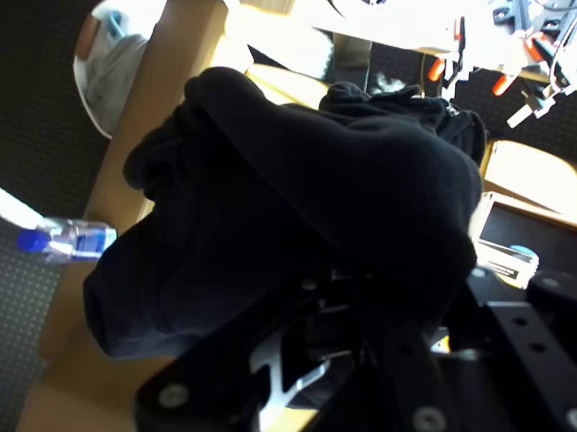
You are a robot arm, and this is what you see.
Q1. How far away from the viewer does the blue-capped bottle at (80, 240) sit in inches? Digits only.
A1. 26.9

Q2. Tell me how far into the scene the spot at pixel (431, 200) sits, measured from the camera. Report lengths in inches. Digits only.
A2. 5.0

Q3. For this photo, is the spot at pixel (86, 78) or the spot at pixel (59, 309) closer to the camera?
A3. spot at pixel (59, 309)

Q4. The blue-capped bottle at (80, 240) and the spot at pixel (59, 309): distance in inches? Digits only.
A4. 5.6

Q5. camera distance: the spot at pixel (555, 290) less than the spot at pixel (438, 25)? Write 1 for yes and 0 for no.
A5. 1

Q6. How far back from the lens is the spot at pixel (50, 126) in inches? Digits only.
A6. 53.6

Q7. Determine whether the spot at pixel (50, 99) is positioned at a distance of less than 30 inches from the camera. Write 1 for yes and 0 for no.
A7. 0

